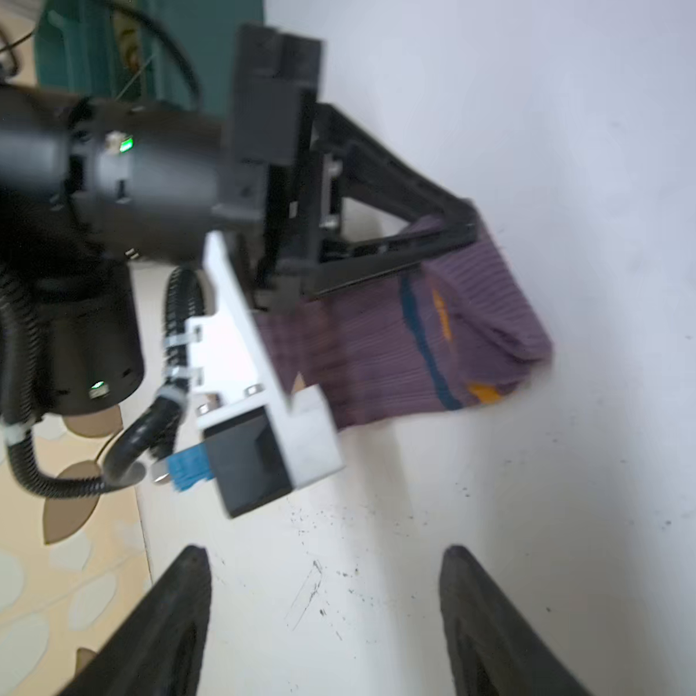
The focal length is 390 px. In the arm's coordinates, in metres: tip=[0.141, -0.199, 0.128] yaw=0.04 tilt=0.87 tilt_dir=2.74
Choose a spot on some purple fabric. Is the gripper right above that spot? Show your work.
Purple fabric: pixel (364, 344)
Where the gripper would land: (519, 441)
Error right in the image ≈ -0.079 m
Error up in the image ≈ 0.036 m
Image right, in the arm's axes = (cos(yaw), sin(yaw)) = (cos(0.04), sin(0.04)) = (0.999, 0.040)
Image up, in the arm's axes = (-sin(yaw), cos(yaw)) = (-0.040, 0.999)
Move = error right · image right + error up · image up = -0.079 · (0.999, 0.040) + 0.036 · (-0.040, 0.999) = (-0.080, 0.033) m
Goal = tip + move = (0.141, -0.199) + (-0.080, 0.033) = (0.061, -0.166) m
Distance to move = √((-0.080)² + 0.033²) = 0.087 m
Lined up (within 0.02 m)? 0.087 ≥ 0.02, so no
